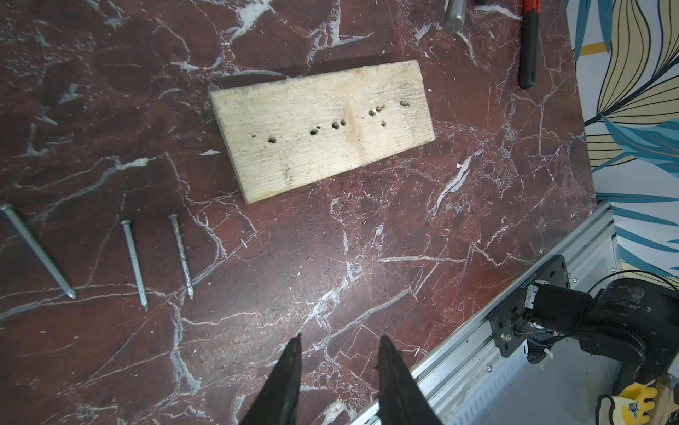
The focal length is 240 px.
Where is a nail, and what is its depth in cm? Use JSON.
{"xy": [126, 222], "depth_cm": 17.8}
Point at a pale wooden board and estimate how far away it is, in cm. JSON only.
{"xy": [279, 109], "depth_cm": 19.0}
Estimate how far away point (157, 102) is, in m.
0.190
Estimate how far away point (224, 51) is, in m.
0.209
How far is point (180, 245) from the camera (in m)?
0.196
